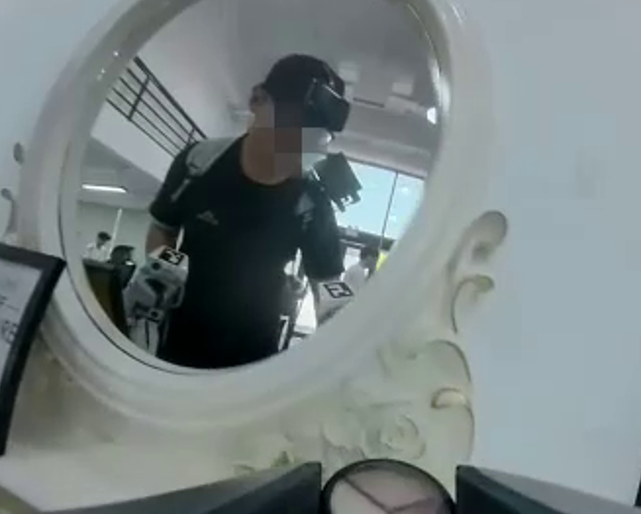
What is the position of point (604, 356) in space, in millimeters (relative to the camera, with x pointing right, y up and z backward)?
(335, -103, -236)

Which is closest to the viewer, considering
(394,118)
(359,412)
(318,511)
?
(318,511)

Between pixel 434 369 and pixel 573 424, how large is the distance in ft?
0.680

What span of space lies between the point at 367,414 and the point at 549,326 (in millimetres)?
212

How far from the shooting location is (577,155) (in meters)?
0.275

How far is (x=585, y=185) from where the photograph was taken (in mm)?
269

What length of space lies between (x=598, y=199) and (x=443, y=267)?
24.0 centimetres

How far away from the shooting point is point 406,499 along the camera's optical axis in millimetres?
70

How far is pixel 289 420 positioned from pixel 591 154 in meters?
0.463

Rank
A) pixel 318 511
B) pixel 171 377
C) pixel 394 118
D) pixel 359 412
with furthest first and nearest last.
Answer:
pixel 394 118
pixel 171 377
pixel 359 412
pixel 318 511

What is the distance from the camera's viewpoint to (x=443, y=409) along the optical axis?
0.231 m

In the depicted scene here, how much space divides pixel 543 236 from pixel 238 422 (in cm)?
35.6

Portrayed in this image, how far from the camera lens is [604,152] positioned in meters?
0.278

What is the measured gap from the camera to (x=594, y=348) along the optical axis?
0.238 meters

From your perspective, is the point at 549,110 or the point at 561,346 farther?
the point at 549,110

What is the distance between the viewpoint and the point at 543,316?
24.3 centimetres

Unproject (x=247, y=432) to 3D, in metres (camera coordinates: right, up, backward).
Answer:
(-0.075, -0.158, -0.248)

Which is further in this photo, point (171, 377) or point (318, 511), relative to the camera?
point (171, 377)

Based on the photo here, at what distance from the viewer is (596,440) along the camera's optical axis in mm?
220

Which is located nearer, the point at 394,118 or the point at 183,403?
the point at 183,403

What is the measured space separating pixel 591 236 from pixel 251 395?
40.6 cm

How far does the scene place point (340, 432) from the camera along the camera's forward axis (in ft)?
0.783

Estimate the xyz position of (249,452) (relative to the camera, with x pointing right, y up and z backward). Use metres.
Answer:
(-0.075, -0.178, -0.245)
